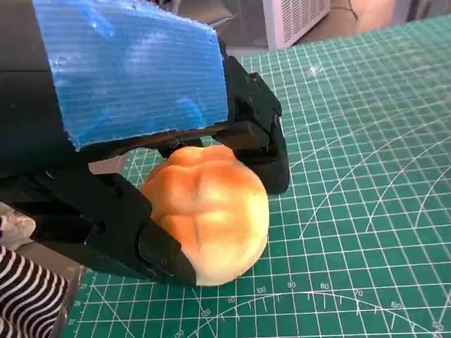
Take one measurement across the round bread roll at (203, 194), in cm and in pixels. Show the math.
Actual size: about 5.1 cm
Opposite edges: (175, 152), (251, 266)
Size in pixels = sqrt((251 - 175)^2 + (266 - 152)^2) = 137 px
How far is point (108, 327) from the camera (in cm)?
16.8
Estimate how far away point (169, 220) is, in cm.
9.1
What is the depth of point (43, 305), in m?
0.37
